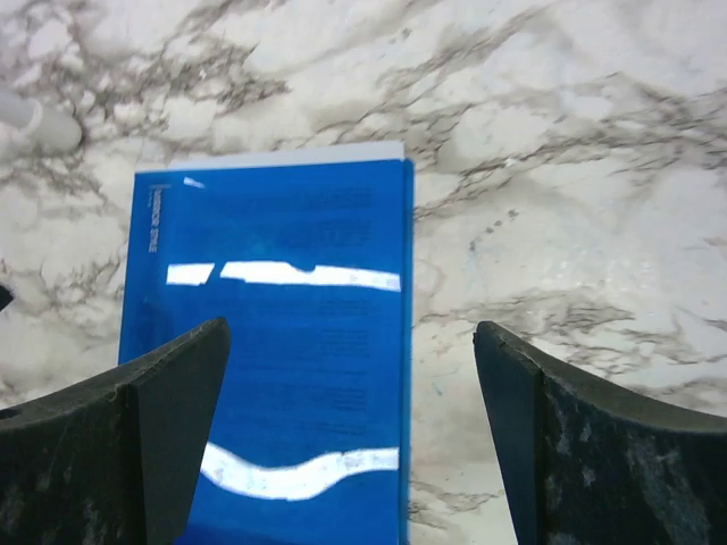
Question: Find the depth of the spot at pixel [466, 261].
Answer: I'd estimate 31.4 cm.

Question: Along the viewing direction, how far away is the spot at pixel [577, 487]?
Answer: Close to 7.7 cm.

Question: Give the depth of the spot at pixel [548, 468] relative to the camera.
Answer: Maybe 9.0 cm.

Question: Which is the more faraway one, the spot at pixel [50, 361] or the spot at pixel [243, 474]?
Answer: I think the spot at pixel [50, 361].

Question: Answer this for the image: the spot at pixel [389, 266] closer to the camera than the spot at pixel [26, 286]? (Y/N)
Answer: Y

